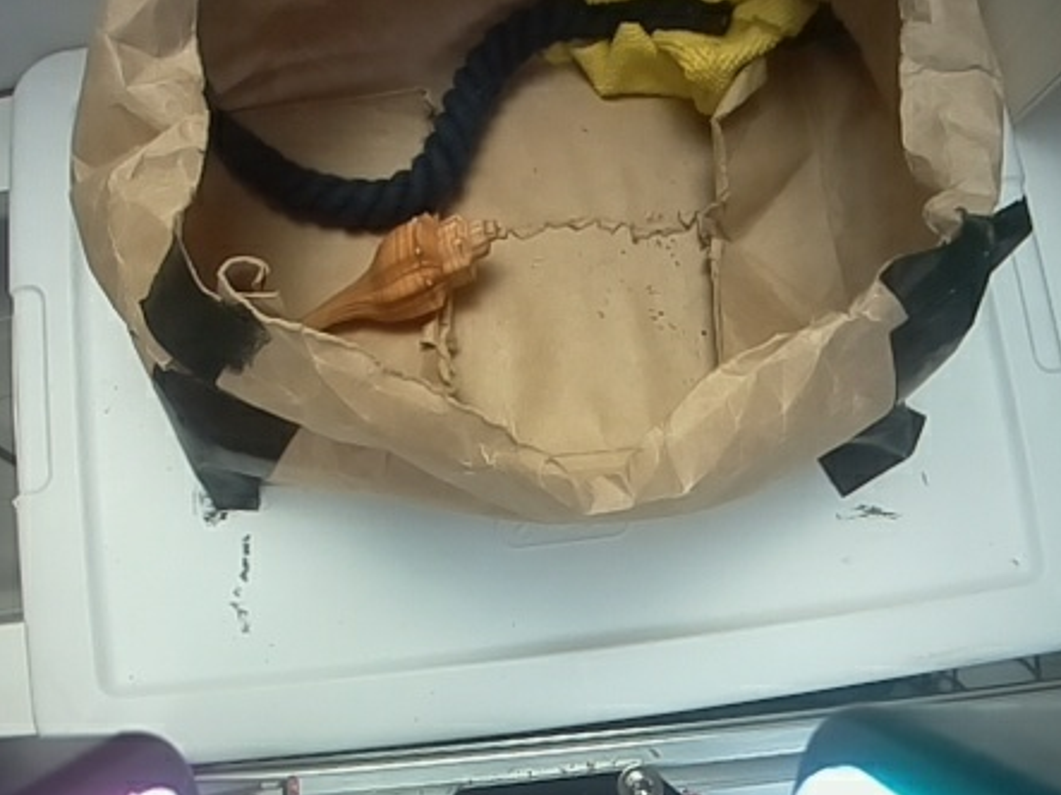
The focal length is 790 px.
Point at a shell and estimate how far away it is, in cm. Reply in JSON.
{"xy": [432, 255], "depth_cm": 28.5}
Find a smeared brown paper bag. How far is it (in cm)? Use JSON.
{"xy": [667, 338], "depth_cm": 30.3}
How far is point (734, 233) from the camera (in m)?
0.300
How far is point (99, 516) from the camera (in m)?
0.295
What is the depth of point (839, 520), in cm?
29.6
